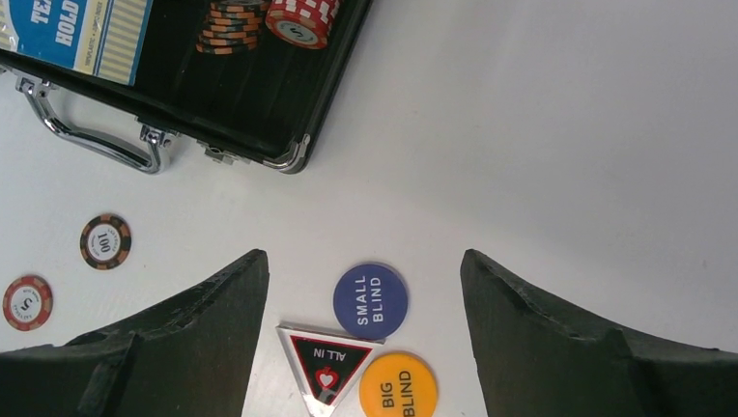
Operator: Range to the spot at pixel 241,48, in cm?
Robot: approx. 26.0 centimeters
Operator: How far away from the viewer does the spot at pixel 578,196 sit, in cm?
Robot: approx. 25.3 centimeters
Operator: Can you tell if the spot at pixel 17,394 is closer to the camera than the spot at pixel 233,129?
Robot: yes
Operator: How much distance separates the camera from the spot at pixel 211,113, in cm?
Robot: approx. 26.9 centimeters
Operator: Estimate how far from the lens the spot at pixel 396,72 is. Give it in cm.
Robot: approx. 27.7 centimeters
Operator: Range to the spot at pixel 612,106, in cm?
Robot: approx. 25.4 centimeters
